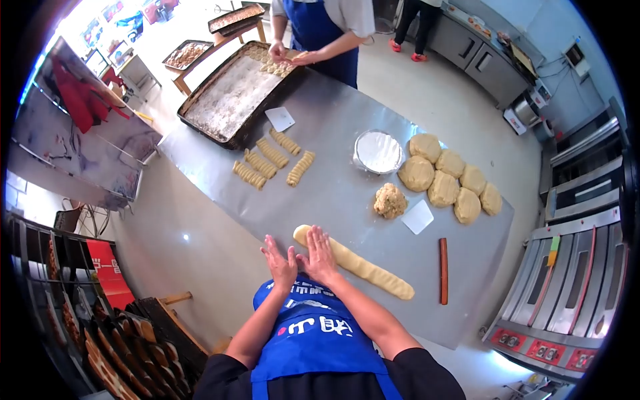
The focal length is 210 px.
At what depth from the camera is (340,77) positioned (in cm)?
90.5

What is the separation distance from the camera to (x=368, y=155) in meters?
0.784

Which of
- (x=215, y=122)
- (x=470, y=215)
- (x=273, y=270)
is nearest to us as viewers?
(x=273, y=270)

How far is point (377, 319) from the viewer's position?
1.418 feet

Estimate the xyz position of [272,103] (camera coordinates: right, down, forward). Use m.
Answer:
(-0.220, -0.415, 0.836)

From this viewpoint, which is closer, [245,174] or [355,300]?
[355,300]

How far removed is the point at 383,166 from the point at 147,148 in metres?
2.190

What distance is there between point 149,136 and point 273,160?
5.578 ft

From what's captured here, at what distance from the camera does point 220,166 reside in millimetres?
782

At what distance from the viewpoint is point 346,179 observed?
0.779 meters

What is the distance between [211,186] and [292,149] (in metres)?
0.367

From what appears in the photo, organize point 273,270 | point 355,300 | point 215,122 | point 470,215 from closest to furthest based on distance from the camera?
1. point 355,300
2. point 273,270
3. point 470,215
4. point 215,122

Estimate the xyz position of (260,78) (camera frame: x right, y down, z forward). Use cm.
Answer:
(-29.7, -57.0, 84.7)

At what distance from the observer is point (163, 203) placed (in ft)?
5.064

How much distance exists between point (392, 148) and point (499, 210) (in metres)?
0.609

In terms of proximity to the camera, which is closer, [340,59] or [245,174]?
[245,174]

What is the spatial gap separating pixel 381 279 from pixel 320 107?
785 millimetres

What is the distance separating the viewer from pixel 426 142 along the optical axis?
768mm

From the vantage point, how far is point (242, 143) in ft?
2.688

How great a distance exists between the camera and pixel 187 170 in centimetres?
77.3

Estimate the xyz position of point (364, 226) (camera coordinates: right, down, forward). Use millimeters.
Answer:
(161, 113, 760)

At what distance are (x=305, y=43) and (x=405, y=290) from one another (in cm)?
111.7
